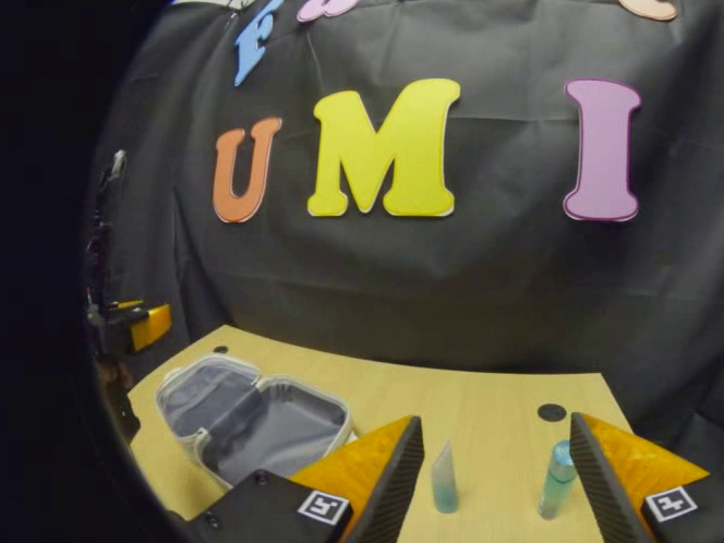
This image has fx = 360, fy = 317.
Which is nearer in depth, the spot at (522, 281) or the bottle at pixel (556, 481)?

I'd say the bottle at pixel (556, 481).

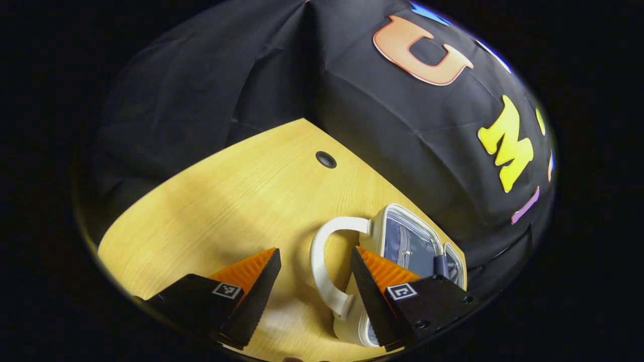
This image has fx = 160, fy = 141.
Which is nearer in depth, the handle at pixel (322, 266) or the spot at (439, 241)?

I'd say the handle at pixel (322, 266).

